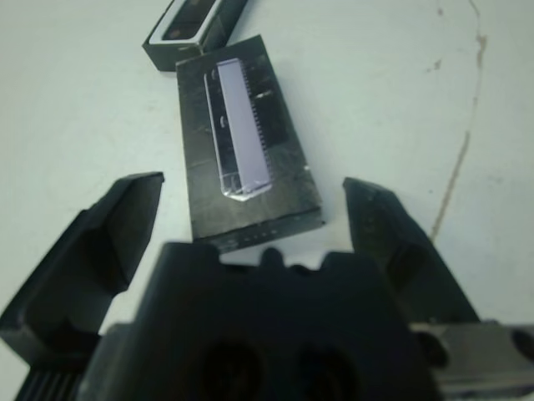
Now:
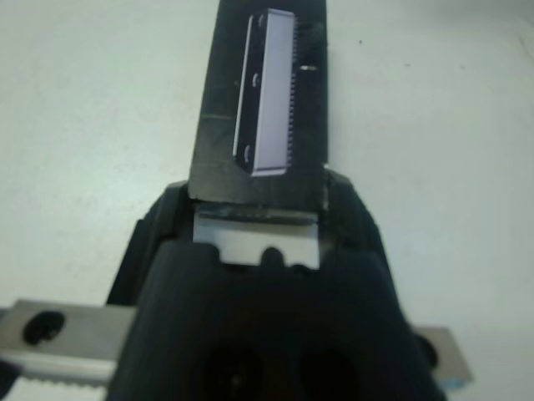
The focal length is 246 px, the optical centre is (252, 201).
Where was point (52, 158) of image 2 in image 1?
[107, 44]
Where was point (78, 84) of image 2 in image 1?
[130, 15]
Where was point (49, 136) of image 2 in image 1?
[109, 36]
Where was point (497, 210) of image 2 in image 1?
[350, 57]
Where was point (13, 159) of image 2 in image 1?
[92, 46]
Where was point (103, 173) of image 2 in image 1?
[123, 49]
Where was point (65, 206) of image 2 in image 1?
[103, 62]
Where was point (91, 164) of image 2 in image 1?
[120, 46]
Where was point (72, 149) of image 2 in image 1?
[115, 41]
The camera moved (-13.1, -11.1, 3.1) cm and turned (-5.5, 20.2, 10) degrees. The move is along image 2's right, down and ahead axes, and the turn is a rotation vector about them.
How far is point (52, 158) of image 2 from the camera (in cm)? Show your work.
Match in image 1: (107, 44)
Lens distortion: small
Without the rotation = (107, 44) rotated by (5.5, -20.2, -10) degrees = (-119, -15)
Shift in y = -15 - 158 = -173 px
Pixels from centre = -15 - 201 = -216 px
Depth = (focal length × move down - pixels from centre × move ahead) / shift = (246 × (-11.1) - (-216) × 3.1) / (-173) = (-2730.6 - (-669.6)) / (-173) = -2061 / (-173) = 11.9 cm
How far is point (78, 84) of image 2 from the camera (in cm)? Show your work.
Match in image 1: (130, 15)
Lens distortion: small
Without the rotation = (130, 15) rotated by (5.5, -20.2, -10) degrees = (-85, -59)
Shift in x = -85 - 78 = -163 px
Pixels from centre = -85 - 252 = -337 px
Depth = (focal length × move right - pixels from centre × move ahead) / shift = (246 × (-13.1) - (-337) × 3.1) / (-163) = (-3222.6 - (-1044.7)) / (-163) = -2177.9 / (-163) = 13.4 cm
